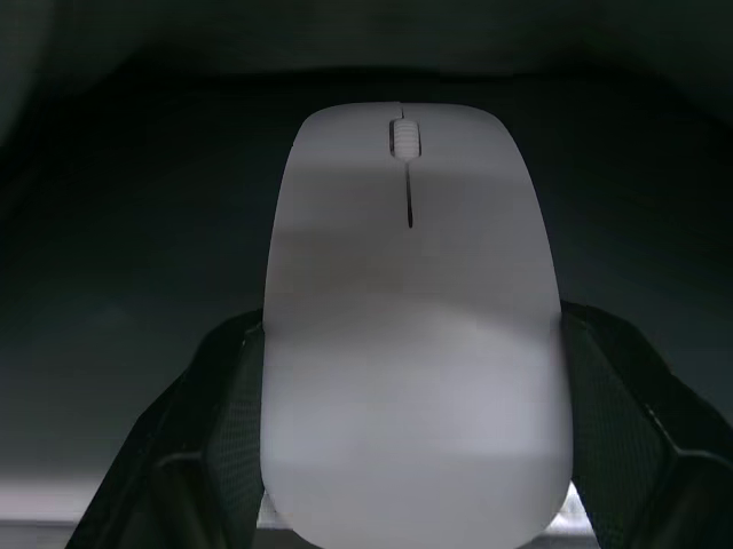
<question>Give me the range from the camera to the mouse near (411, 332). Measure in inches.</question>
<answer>Approximately 3.0in.</answer>
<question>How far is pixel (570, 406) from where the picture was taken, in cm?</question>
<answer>It's about 7.4cm away.</answer>
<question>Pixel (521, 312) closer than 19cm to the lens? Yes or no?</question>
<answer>yes</answer>
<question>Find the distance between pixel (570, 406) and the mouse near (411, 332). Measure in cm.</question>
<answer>Roughly 2.9cm in a straight line.</answer>
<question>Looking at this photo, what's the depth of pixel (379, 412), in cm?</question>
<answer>Somewhere near 7.3cm.</answer>
